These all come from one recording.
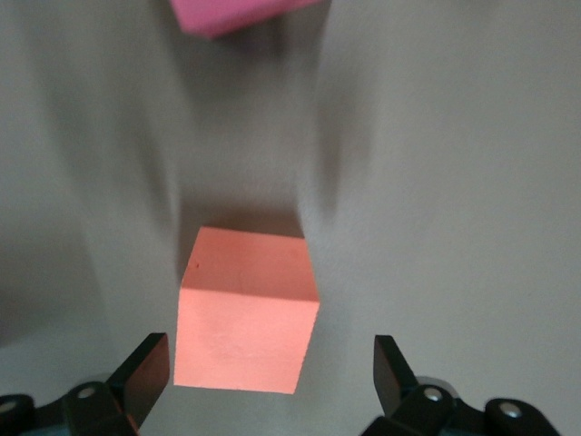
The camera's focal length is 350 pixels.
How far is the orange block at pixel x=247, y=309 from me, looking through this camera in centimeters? 15.3 centimeters
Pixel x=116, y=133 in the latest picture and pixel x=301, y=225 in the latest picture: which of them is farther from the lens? pixel x=301, y=225 in the latest picture
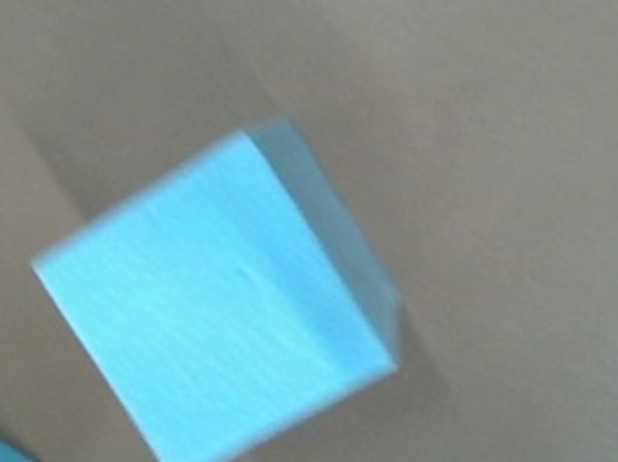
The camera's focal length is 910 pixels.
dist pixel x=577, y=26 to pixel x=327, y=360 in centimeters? 11.0 centimeters
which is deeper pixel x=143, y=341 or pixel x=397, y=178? pixel x=397, y=178
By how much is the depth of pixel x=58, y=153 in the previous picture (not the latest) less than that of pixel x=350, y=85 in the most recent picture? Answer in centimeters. 7.0 centimeters
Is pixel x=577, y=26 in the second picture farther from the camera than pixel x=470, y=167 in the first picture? yes
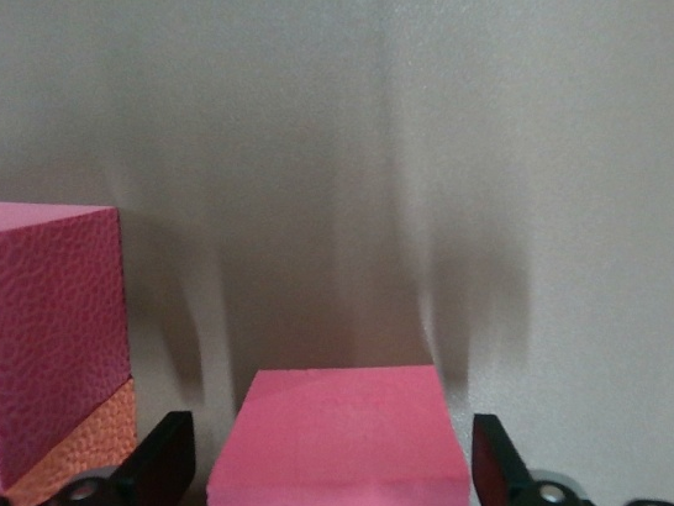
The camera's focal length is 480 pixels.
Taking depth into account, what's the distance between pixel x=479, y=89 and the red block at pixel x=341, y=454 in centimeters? 11.1 centimeters
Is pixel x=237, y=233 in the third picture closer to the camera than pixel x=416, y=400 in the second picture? yes
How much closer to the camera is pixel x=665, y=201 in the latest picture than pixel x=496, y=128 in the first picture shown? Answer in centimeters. 4.5 centimeters
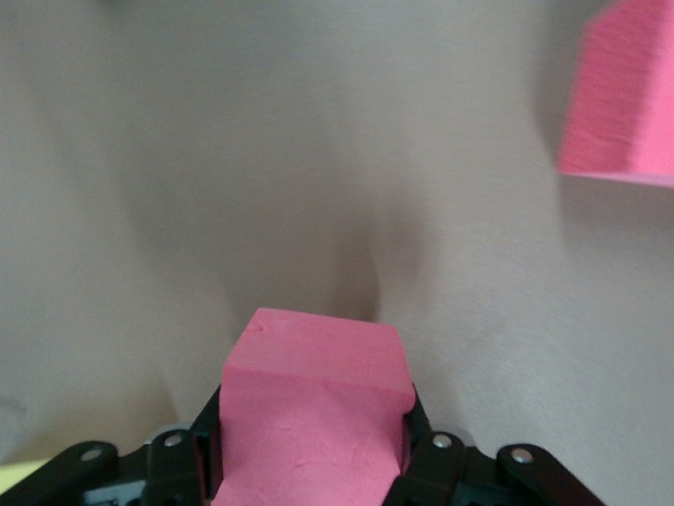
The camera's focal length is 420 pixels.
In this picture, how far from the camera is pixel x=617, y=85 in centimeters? 13.8 centimeters
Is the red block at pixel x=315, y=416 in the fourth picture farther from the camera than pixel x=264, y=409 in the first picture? no
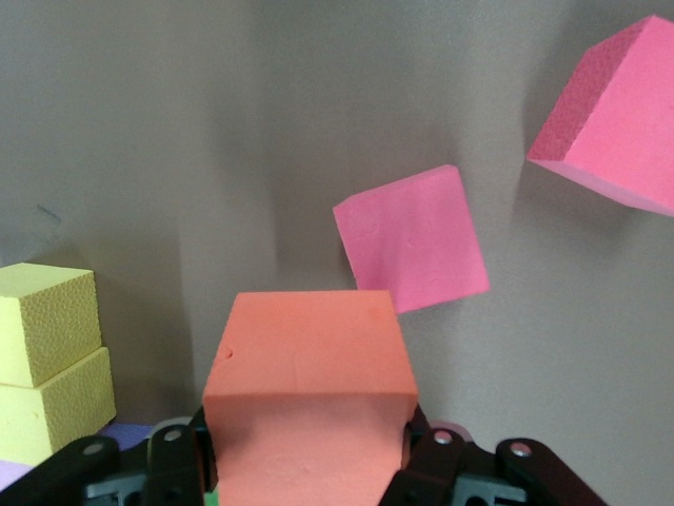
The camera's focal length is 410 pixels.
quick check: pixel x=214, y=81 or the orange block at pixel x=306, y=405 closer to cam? the orange block at pixel x=306, y=405
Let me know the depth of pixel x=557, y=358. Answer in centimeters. 25.1 centimeters
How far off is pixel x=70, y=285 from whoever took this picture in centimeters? 27.6 centimeters
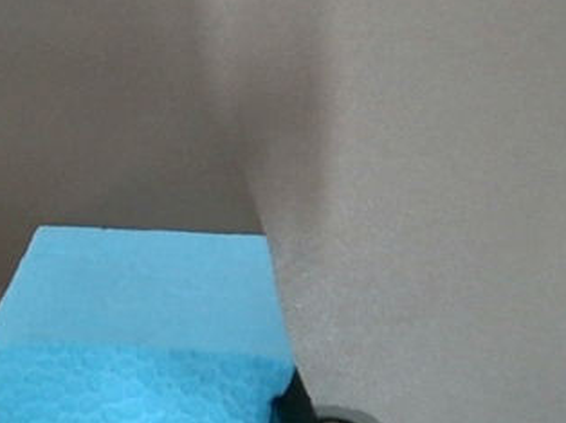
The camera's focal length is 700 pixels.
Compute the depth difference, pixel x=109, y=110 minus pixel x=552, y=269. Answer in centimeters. -2.9 centimeters
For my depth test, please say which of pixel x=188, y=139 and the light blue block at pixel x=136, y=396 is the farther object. pixel x=188, y=139
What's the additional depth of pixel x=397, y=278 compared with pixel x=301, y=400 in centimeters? 5.8 centimeters
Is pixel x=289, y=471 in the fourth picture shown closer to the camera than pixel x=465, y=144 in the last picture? yes
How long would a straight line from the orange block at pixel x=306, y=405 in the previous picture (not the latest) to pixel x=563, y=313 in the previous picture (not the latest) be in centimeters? 19.3 centimeters
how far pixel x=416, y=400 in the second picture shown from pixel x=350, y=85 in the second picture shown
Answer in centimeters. 9.1 centimeters
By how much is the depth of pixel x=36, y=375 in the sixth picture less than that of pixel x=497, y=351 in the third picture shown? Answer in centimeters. 3.7 centimeters
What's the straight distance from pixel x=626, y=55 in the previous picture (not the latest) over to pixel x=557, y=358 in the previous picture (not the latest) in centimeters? 17.1 centimeters
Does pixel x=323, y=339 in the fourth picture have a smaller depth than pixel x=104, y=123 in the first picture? yes
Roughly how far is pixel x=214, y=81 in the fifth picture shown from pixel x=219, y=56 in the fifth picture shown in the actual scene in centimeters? 1.5 centimeters
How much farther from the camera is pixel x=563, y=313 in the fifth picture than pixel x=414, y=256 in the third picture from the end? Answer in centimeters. 4.8 centimeters
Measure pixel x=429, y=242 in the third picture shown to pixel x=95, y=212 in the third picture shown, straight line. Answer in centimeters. 10.3 centimeters
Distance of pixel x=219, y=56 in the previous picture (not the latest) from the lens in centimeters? 24.1 centimeters
